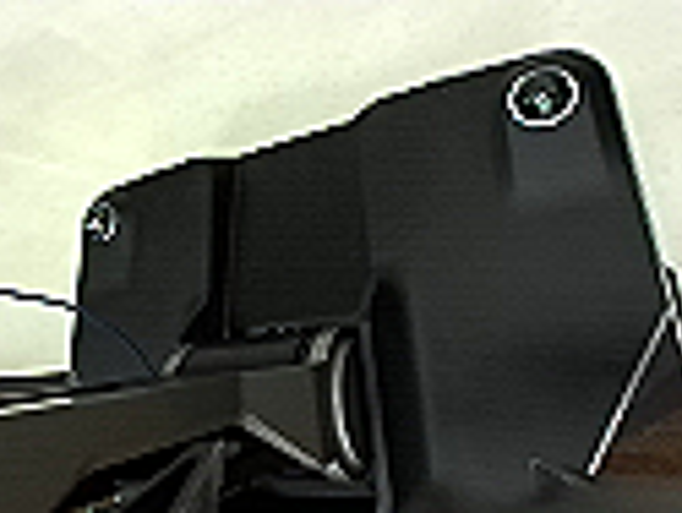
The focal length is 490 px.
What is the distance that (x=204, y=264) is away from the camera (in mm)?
561

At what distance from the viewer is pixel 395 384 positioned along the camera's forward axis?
0.430 meters

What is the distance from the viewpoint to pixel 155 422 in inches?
8.98

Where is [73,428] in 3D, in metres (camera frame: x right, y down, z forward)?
(-0.111, 0.071, 0.196)

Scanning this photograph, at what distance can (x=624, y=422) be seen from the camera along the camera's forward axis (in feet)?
1.249

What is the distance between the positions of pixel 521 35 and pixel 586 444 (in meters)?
0.612

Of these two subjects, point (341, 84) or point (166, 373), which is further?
point (341, 84)

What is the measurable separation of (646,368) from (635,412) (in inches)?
1.32

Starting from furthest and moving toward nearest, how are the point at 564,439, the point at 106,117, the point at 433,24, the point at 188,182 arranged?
the point at 106,117 > the point at 433,24 > the point at 188,182 > the point at 564,439

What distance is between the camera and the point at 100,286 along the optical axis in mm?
626

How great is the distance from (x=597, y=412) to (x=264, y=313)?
32.5 centimetres

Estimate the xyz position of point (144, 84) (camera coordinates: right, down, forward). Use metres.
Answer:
(-0.424, -0.372, 1.031)

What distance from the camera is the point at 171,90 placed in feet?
3.274

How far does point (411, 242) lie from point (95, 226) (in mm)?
431

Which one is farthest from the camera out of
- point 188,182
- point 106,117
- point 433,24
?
point 106,117

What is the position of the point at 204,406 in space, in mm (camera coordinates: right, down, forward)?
(-77, 85, 273)

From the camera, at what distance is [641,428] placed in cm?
38.4

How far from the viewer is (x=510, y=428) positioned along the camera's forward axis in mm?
401

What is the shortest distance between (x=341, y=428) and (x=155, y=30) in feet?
3.258

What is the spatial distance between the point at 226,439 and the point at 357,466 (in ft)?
0.365

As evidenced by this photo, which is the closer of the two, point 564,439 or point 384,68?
point 564,439

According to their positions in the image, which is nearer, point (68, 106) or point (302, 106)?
point (302, 106)

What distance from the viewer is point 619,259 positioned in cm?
40.6
